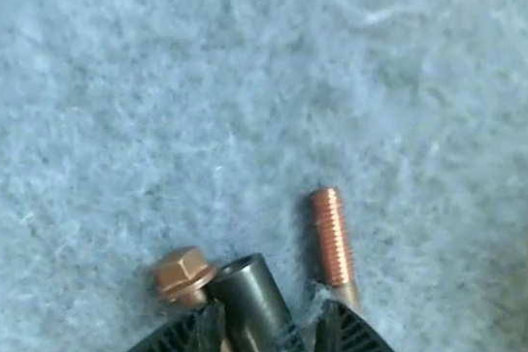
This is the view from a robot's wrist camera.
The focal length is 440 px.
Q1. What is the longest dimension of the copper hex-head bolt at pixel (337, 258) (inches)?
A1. End to end, the copper hex-head bolt at pixel (337, 258) spans about 1.3 in.

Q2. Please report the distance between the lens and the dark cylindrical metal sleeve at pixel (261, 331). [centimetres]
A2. The dark cylindrical metal sleeve at pixel (261, 331) lies at roughly 11.5 cm from the camera.

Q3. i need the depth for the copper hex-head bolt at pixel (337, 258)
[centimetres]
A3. The copper hex-head bolt at pixel (337, 258) is at a depth of 12.1 cm.

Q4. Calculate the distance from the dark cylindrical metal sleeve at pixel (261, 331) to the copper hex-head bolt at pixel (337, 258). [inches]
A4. Taking depth into account, the dark cylindrical metal sleeve at pixel (261, 331) and the copper hex-head bolt at pixel (337, 258) are 1.1 in apart.

